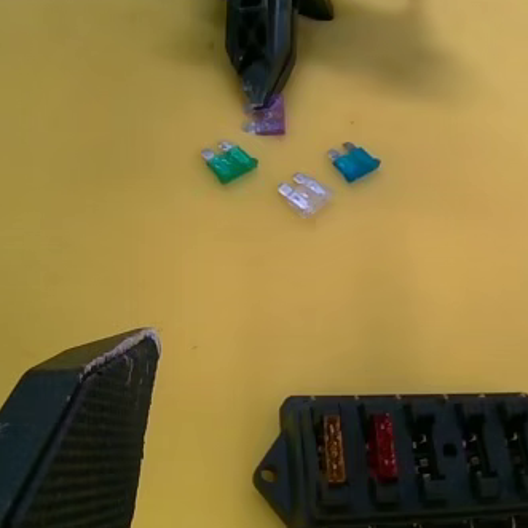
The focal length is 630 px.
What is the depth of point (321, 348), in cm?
22.0
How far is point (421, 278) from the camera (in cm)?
24.6
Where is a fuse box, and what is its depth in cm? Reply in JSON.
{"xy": [364, 474], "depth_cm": 17.8}
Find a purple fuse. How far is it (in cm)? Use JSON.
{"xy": [268, 120], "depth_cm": 26.8}
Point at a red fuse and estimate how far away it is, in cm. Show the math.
Location: (382, 442)
Edges: (382, 413), (382, 480)
Apparent size = 480 - 413 = 67 px
Actual size ≈ 1.9 cm
Depth = focal length × actual size / apparent size = 630 × 1.9 / 67 = 17.9 cm
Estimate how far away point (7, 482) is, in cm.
6.1
